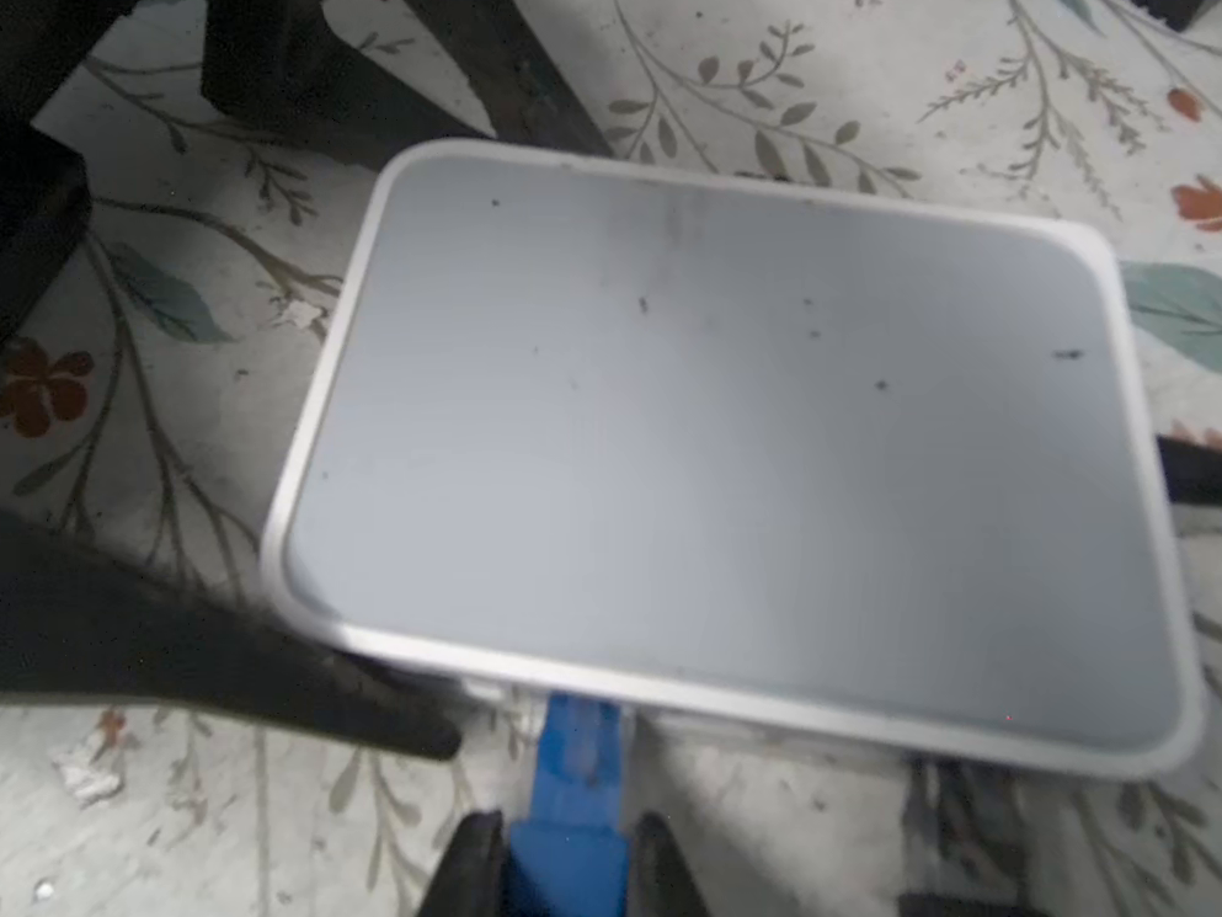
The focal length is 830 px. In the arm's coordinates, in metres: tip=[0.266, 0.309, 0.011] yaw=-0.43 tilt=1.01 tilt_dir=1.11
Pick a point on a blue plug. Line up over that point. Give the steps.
Blue plug: at (572, 820)
Going straight down, the gripper lands at: (557, 858)
Offset right in the picture: about 0.002 m
Offset up in the picture: about 0.003 m
Picture right, in the arm's axes = (cos(yaw), sin(yaw)) = (cos(-0.43), sin(-0.43)) = (0.909, -0.417)
Picture up, in the arm's axes = (-sin(yaw), cos(yaw)) = (0.417, 0.909)
Move = offset right * picture right + offset up * picture up = 0.002 * (0.909, -0.417) + 0.003 * (0.417, 0.909) = (0.003, 0.002) m
Target = tip + move = (0.266, 0.309) + (0.003, 0.002) = (0.269, 0.311) m
Length of the move = sqrt(0.003^2 + 0.002^2) = 0.004 m
Already lined up (within 0.02 m)? 0.004 < 0.02, so yes
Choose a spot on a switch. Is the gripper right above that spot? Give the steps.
Switch: at (732, 446)
Going straight down, the gripper lands at: (557, 858)
Offset right in the picture: about 0.020 m
Offset up in the picture: about 0.040 m
Picture right, in the arm's axes = (cos(yaw), sin(yaw)) = (cos(-0.43), sin(-0.43)) = (0.909, -0.417)
Picture up, in the arm's axes = (-sin(yaw), cos(yaw)) = (0.417, 0.909)
Move = offset right * picture right + offset up * picture up = 0.020 * (0.909, -0.417) + 0.040 * (0.417, 0.909) = (0.035, 0.028) m
Target = tip + move = (0.266, 0.309) + (0.035, 0.028) = (0.301, 0.337) m
Length of the move = sqrt(0.035^2 + 0.028^2) = 0.045 m
Lined up (within 0.02 m)? 0.045 >= 0.02, so no
